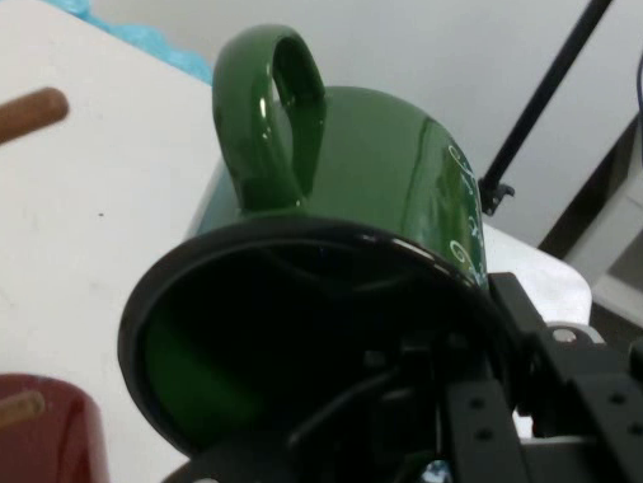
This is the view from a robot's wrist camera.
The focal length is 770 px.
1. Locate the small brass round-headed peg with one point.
I can't see the small brass round-headed peg here.
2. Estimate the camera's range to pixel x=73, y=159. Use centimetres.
about 57.3 cm
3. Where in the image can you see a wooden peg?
x=4, y=126
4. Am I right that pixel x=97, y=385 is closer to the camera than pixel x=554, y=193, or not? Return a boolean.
true
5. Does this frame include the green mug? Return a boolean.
true
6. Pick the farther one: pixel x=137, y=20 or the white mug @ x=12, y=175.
There isn't a white mug in this view.
